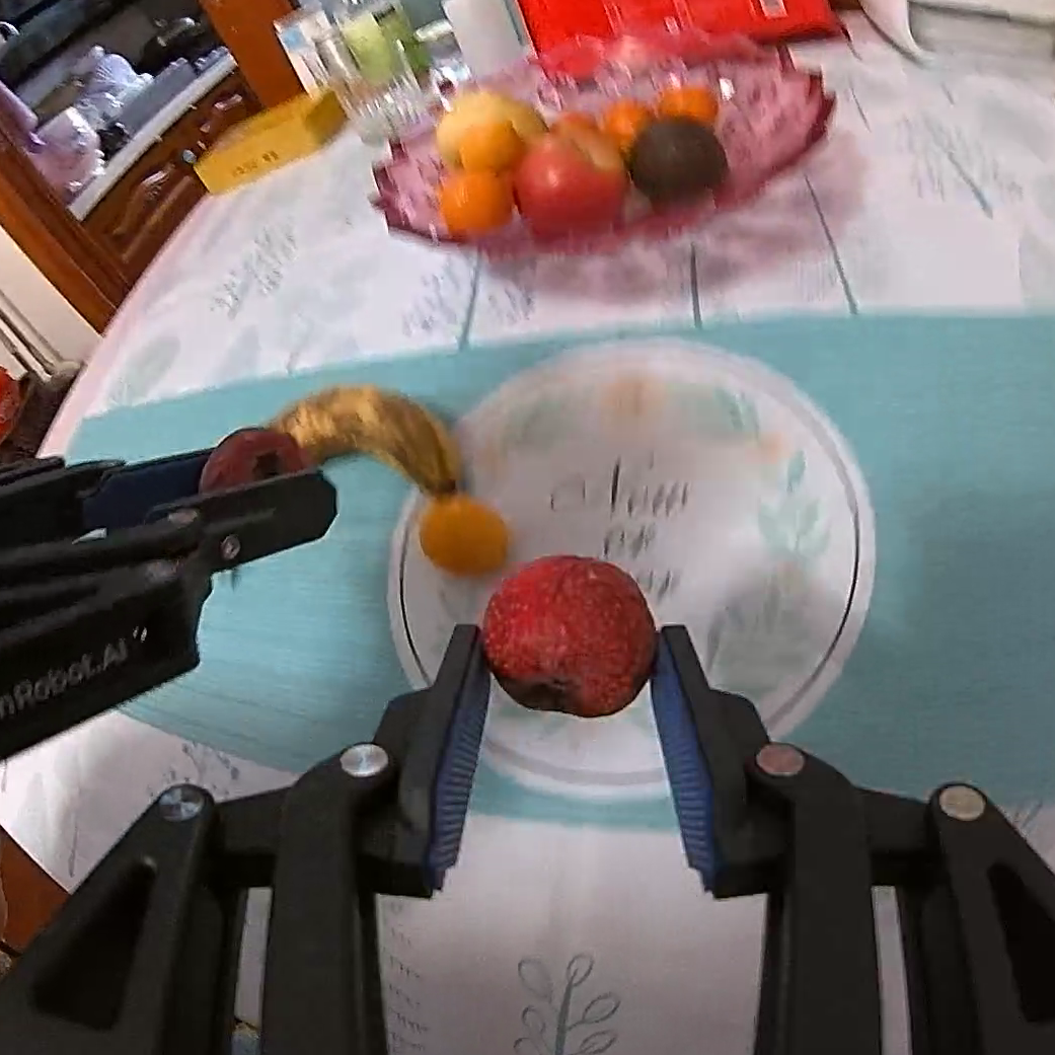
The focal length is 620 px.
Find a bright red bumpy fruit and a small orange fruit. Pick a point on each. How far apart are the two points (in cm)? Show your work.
Bright red bumpy fruit: pixel (570, 632), depth ≈ 10.6 cm
Small orange fruit: pixel (463, 536), depth ≈ 24.4 cm
Gap across the image ≈ 4.2 cm
Depth gap = 24.4 - 10.6 = 13.8 cm
Distance = sqrt(gap across the image^2 + depth gap^2) = sqrt(4.2^2 + 13.8^2) = 14.4 cm
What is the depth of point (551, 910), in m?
0.180
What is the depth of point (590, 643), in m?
0.106
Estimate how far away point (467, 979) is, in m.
0.171
